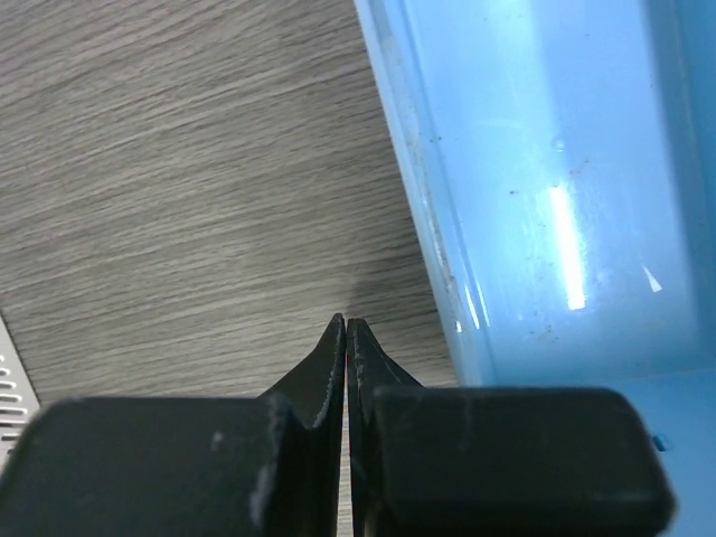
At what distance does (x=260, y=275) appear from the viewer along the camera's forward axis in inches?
6.40

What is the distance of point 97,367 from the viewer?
0.19m

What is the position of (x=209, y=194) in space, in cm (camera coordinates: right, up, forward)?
(-5.4, 2.8, 15.9)

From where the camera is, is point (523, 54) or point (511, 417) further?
point (523, 54)

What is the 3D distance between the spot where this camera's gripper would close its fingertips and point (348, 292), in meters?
0.01

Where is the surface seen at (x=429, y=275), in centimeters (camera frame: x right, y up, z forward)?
(2.4, -0.2, 15.0)

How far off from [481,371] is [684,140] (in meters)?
0.09

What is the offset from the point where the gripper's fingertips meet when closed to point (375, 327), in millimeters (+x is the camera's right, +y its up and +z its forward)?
(9, -2, 9)

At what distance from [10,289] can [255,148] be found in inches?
5.12

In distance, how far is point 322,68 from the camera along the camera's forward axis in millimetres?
142

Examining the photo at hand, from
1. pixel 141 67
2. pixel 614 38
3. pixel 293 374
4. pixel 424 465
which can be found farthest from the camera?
pixel 141 67

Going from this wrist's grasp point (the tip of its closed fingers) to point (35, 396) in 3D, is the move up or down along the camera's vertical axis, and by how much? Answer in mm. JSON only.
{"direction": "down", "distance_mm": 39}

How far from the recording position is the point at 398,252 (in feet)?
0.49

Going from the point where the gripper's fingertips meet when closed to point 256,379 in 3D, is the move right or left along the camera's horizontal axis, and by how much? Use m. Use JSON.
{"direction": "left", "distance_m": 0.037}

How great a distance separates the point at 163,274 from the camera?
17.1cm

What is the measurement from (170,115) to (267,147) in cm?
3.8

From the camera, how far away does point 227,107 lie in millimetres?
151

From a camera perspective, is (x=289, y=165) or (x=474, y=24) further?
(x=289, y=165)

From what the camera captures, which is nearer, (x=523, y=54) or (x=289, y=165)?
(x=523, y=54)

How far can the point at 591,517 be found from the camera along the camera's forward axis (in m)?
0.03

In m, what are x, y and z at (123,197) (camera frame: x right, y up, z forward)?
(-0.090, 0.028, 0.167)

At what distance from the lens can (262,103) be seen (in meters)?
0.15

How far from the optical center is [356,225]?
0.496ft

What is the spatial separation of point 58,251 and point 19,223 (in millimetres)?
20

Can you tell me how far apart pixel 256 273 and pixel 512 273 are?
90 mm

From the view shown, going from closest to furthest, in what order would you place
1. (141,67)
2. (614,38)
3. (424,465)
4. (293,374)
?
1. (424,465)
2. (293,374)
3. (614,38)
4. (141,67)
